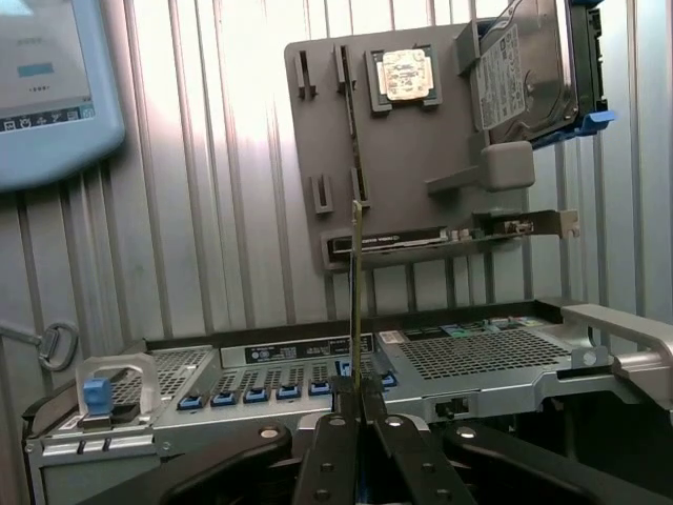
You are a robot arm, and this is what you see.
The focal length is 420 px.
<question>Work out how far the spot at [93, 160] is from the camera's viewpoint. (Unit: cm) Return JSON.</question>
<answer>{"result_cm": 35.1}</answer>
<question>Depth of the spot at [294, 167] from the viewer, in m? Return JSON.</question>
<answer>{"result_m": 0.394}</answer>
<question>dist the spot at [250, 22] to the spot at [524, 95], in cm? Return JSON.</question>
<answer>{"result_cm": 25.4}</answer>
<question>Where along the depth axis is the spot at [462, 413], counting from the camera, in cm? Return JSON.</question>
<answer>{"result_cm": 24.5}</answer>
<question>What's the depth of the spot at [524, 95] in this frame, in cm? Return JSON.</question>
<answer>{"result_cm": 29.5}</answer>
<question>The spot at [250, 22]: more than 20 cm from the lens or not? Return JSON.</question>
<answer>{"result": true}</answer>
